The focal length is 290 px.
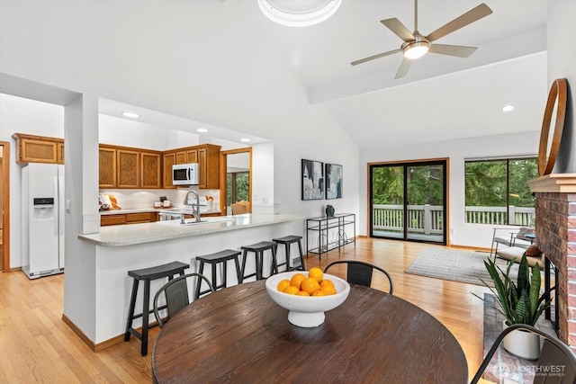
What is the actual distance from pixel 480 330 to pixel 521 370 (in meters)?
0.78

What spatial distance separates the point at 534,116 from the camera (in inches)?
193

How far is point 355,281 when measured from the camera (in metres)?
2.00

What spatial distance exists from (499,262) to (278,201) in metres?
3.95

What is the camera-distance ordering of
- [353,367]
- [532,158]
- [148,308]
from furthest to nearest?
[532,158], [148,308], [353,367]

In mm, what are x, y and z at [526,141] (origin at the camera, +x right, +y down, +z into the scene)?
(4451, -942, 5340)

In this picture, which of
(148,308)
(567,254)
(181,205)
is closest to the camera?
(567,254)

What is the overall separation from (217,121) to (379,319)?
3111 mm

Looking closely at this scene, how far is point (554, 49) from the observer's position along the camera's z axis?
221 centimetres

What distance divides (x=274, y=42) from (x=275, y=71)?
405 mm

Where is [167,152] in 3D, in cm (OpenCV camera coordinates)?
(-273, -90, 650)

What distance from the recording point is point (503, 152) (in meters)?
5.54

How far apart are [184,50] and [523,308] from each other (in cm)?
389

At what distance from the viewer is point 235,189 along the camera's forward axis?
7035 millimetres

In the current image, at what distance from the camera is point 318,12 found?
3752 millimetres

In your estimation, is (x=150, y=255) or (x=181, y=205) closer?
(x=150, y=255)

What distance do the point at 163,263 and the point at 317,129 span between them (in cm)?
388

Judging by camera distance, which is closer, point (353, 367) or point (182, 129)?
point (353, 367)

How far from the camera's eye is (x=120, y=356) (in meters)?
2.24

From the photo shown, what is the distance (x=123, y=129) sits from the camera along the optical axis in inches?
241

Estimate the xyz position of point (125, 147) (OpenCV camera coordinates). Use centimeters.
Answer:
(-335, -91, 589)

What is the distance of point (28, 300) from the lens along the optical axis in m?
3.29

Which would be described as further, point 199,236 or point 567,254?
point 199,236
